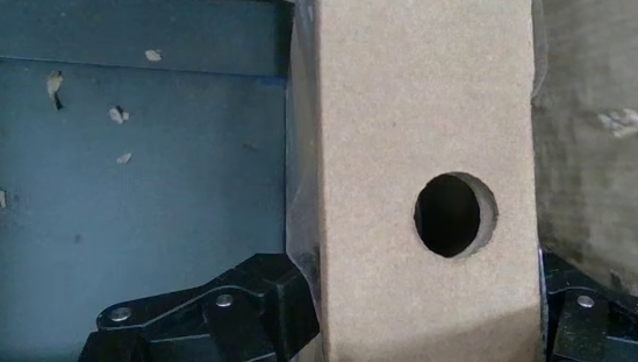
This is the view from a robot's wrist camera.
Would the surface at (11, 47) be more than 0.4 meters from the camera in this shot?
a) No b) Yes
a

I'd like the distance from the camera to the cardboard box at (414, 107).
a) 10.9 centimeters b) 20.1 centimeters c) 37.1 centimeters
a

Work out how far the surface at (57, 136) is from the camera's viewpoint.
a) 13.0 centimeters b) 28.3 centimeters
b

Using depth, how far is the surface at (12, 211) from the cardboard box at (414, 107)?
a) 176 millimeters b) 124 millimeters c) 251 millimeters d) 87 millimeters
c

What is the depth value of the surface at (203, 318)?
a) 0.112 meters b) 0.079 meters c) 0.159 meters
a

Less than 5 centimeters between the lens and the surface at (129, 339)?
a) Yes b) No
b

